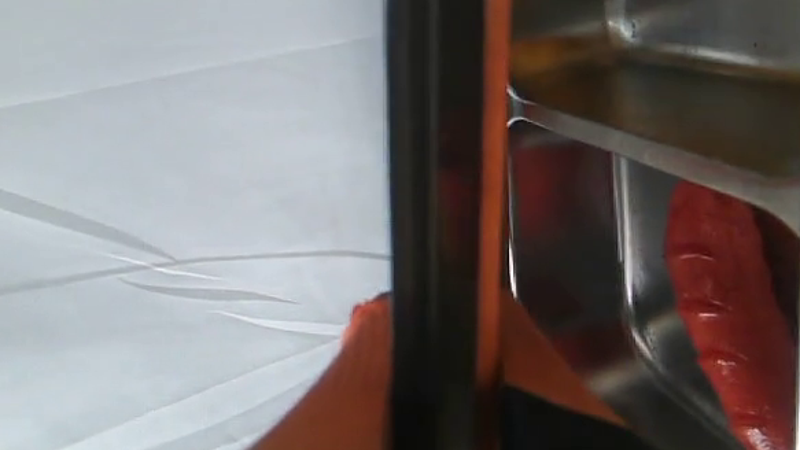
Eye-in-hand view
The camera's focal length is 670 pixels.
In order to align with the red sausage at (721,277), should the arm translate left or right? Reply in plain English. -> The answer is right.
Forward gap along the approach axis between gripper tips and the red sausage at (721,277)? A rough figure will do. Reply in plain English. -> 7 cm.
